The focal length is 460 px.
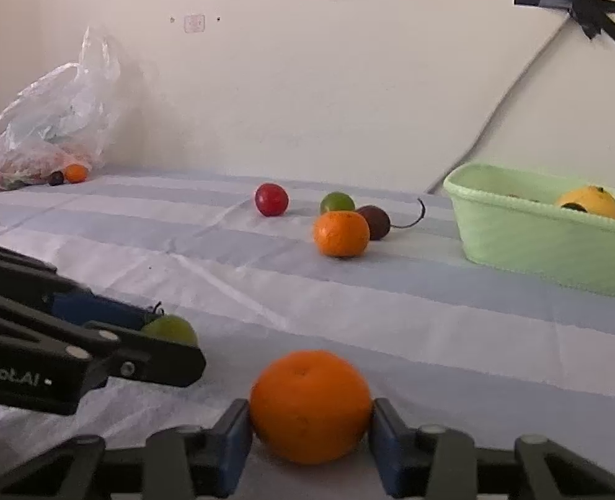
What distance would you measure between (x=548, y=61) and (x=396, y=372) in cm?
43.8

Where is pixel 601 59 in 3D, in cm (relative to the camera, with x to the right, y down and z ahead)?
(33.0, -22.7, 41.7)

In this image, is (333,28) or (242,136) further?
(242,136)

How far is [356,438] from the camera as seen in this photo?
0.409 ft

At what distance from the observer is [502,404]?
0.169 meters

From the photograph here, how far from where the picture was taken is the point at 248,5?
1.767 ft

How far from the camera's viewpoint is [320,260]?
0.998ft

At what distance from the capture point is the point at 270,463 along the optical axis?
0.475ft

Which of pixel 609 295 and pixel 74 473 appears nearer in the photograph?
pixel 74 473

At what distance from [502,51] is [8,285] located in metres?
0.513

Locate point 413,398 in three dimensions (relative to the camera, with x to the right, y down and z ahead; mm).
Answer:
(43, 59, 175)

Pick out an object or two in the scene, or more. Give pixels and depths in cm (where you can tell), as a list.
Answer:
- dark plum (376, 222)
- yellow fruit (591, 201): 27.2 cm
- green fruit (336, 205)
- green basket (555, 241): 26.0 cm
- cable (504, 97)
- red tomato (271, 198): 39.2 cm

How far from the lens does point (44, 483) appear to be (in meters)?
0.067

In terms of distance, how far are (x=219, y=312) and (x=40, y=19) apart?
0.745 m

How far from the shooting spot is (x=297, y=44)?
21.17 inches

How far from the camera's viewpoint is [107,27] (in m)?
0.614

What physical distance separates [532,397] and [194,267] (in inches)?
8.42

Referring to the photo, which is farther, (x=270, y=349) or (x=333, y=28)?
(x=333, y=28)
